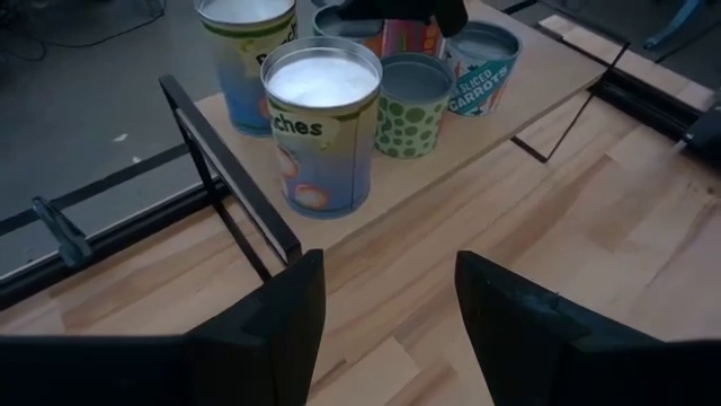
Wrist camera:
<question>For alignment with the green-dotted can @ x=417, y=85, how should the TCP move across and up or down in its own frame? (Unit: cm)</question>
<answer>Go 3.0 cm right and 4.8 cm up.</answer>
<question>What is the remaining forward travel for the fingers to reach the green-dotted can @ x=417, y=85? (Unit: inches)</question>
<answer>Approximately 7.5 in.</answer>
